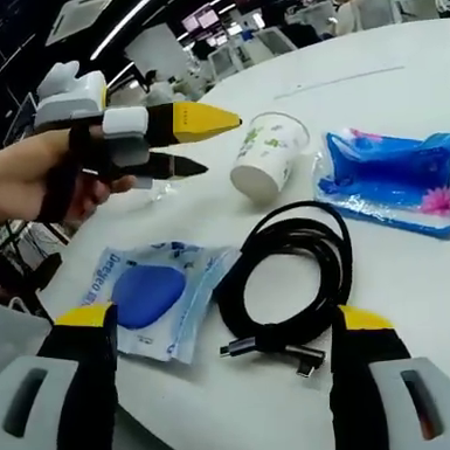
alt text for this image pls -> Wrist-camera view of a gripper over a white table with assorted small items, in an office.
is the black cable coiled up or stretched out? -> The black cable is coiled into a loop.
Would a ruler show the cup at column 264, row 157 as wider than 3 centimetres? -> yep
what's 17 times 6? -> 102
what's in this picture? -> A white table with a paper cup, a coiled black cable and two plastic packets, with yellow-tipped gripper jaws at the bottom edge, a hand with another yellow-tipped gripper at the left, and an office behind.
